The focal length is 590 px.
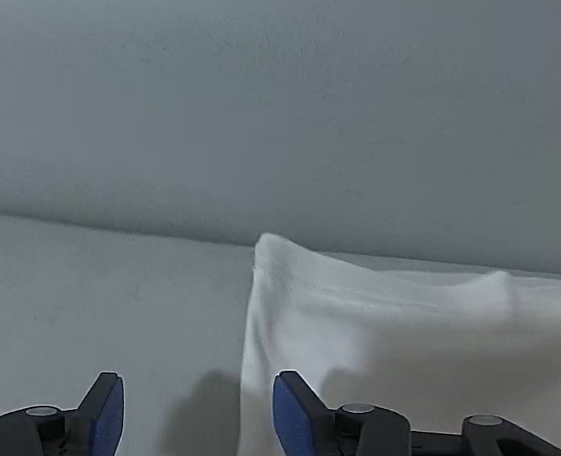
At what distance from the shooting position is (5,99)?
27.7 centimetres

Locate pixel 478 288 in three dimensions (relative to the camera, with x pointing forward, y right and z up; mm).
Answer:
(271, 97, -28)

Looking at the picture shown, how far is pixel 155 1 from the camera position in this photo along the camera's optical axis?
265 millimetres

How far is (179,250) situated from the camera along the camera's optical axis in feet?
0.87

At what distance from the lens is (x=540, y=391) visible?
0.23m

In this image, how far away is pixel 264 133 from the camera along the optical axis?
0.941 ft

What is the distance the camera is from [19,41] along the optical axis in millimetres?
268

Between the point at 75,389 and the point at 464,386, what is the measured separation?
0.15 metres

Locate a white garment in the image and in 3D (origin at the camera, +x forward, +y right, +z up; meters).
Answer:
(554, 384), at (0.231, 0.123, -0.067)

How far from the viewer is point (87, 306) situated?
0.763ft

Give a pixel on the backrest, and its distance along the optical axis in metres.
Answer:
(201, 8), 0.267 metres

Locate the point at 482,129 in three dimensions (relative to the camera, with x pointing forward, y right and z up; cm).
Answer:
(28.8, 10.6, 5.1)

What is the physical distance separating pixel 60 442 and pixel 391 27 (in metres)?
0.24

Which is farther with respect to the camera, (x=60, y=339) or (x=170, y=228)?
(x=170, y=228)

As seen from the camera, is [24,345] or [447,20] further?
[447,20]

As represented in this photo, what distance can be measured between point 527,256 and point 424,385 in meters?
0.13

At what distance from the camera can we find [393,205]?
29.8 cm

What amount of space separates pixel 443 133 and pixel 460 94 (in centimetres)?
2.2
